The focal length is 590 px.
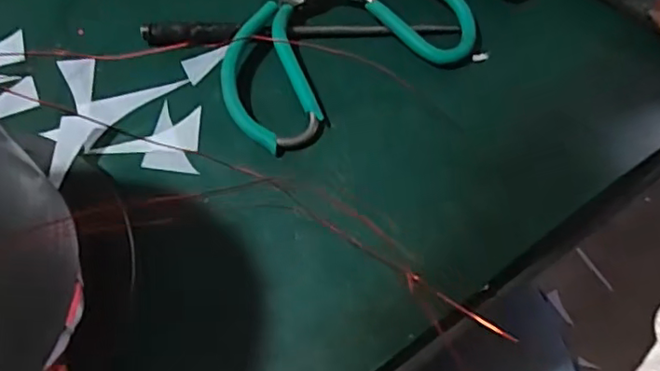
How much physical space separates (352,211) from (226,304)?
0.081 m

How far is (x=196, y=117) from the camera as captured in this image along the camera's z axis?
13.64 inches

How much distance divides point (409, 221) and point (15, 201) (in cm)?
18.4

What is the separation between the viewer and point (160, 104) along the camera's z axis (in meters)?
0.351

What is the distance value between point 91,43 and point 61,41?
2.0 cm

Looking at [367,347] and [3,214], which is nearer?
[3,214]

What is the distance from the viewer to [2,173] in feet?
0.699

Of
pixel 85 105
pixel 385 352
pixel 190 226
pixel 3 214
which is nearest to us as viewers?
pixel 3 214

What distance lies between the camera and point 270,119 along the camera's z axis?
1.117ft

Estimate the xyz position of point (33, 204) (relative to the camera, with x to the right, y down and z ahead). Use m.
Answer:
(-0.114, 0.007, 0.226)

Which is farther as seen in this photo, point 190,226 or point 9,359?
point 190,226

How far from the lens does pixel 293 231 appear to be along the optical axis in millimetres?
311

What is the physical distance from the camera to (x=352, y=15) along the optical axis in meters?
0.388

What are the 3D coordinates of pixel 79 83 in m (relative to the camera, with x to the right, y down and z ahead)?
(-0.152, -0.062, 0.357)

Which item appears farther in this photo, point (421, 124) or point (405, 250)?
point (421, 124)

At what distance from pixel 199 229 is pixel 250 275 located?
37mm

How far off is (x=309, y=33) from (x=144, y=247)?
169 millimetres

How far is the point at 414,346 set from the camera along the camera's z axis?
0.281 metres

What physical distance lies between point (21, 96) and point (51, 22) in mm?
63

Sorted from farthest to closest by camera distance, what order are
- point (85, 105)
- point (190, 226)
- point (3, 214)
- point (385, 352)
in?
point (85, 105)
point (190, 226)
point (385, 352)
point (3, 214)

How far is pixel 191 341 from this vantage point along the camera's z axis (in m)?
0.279

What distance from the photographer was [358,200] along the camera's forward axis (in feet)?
1.038

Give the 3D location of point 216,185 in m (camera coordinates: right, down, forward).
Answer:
(-0.062, 0.000, 0.321)
